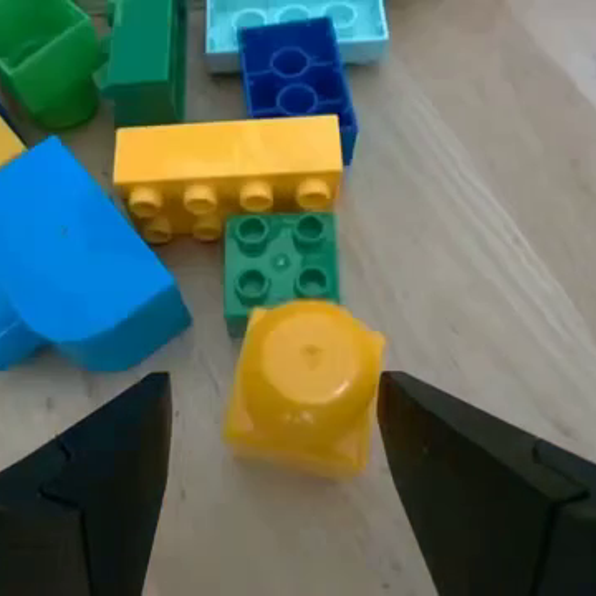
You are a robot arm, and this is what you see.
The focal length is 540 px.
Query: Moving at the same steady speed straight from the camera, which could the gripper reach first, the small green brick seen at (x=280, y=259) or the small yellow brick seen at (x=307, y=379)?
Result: the small yellow brick
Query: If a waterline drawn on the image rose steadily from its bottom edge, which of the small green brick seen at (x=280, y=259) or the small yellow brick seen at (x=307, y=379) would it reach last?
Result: the small green brick
